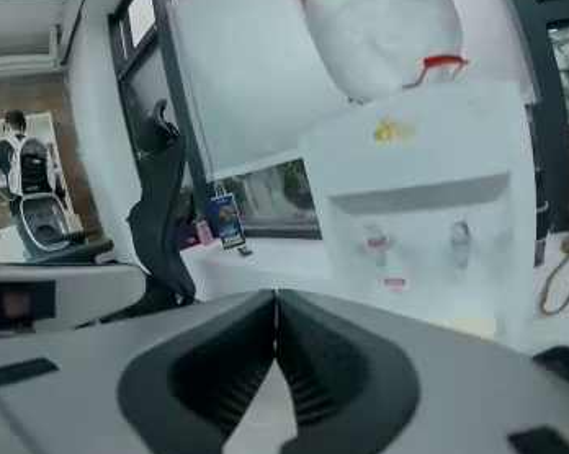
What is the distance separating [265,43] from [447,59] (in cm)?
96.7

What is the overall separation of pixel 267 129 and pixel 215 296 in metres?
0.930

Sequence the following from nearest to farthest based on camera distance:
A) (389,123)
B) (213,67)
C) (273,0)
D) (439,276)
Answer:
(389,123), (439,276), (273,0), (213,67)

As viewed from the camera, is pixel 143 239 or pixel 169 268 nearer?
pixel 169 268

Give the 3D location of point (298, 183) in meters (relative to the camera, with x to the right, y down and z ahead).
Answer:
(0.071, -0.214, 1.218)

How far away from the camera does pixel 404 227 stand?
0.350 metres

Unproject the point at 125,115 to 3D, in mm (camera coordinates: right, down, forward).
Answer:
(-1476, -960, 1842)

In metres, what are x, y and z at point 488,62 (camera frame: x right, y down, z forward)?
(0.656, -0.470, 0.532)

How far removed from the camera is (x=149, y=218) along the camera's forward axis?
92.4 centimetres

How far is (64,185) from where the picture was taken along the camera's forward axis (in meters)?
2.162

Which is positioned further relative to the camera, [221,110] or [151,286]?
[221,110]

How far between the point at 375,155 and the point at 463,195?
12.7 cm

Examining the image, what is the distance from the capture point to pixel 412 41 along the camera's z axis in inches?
9.87

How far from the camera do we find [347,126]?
0.303 metres

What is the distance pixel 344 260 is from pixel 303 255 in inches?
25.62

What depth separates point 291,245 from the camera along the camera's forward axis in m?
1.181

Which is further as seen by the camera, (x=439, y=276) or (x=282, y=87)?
(x=282, y=87)

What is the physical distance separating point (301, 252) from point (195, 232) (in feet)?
2.609

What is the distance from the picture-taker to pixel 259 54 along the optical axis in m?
0.974

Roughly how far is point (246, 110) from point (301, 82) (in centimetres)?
36.6

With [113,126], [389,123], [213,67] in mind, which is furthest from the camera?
[113,126]

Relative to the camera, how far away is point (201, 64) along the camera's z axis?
3.946 feet

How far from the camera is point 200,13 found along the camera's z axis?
3.423 ft
